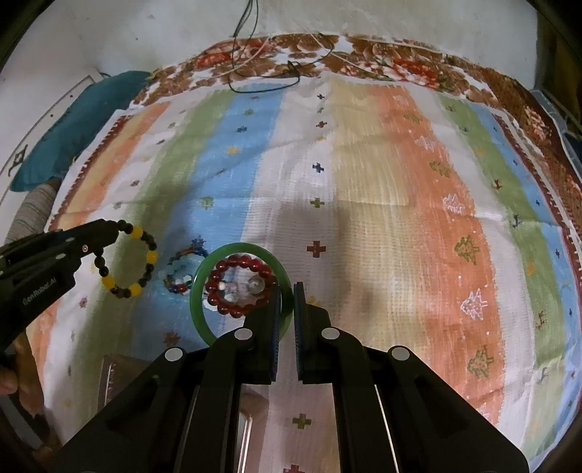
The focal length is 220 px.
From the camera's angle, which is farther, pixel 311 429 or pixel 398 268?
pixel 398 268

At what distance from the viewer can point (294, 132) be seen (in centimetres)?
33.6

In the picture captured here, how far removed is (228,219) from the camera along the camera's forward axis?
0.261m

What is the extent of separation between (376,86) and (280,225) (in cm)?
45.1

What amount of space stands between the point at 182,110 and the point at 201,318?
53.5 cm

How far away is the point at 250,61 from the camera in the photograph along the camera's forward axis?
54.7 centimetres

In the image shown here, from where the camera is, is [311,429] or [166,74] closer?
[311,429]

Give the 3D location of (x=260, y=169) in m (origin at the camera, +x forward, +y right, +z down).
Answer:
(0.295, -0.040, -0.094)

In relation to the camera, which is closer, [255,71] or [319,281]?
[319,281]

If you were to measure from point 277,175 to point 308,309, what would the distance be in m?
0.222

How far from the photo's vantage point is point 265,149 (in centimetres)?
32.2

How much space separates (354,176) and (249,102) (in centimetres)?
30.5

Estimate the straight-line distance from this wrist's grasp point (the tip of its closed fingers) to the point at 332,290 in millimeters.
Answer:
86

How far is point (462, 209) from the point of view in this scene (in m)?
0.235

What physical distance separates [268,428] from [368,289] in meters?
0.163

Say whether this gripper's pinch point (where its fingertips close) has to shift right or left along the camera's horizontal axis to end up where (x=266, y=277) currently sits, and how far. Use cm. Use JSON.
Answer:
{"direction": "left", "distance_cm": 2.4}

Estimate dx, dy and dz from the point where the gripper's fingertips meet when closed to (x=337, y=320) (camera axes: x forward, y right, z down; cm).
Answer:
(6.1, 4.1, 3.8)

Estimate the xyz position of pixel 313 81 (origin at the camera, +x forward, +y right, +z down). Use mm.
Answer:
(439, 55, -373)

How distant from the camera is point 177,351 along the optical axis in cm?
6.4

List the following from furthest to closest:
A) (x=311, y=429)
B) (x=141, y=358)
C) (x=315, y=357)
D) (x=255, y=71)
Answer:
(x=255, y=71) > (x=141, y=358) > (x=311, y=429) > (x=315, y=357)

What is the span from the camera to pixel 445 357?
156 millimetres

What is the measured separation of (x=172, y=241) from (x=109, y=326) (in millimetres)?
146

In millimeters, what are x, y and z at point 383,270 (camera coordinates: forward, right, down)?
(209, 93, 33)

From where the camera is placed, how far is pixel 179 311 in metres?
0.210

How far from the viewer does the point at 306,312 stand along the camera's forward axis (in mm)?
92

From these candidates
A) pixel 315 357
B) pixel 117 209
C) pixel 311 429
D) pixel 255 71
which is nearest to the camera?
pixel 315 357

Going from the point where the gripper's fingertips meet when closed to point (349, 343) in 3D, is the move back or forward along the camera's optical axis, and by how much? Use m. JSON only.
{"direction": "back", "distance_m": 0.057}
